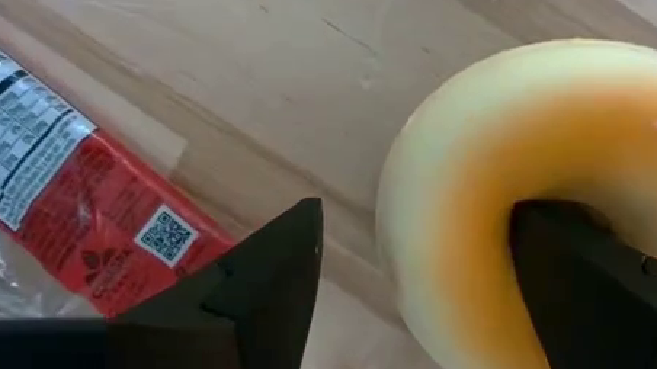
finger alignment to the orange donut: 28 mm right and 27 mm up
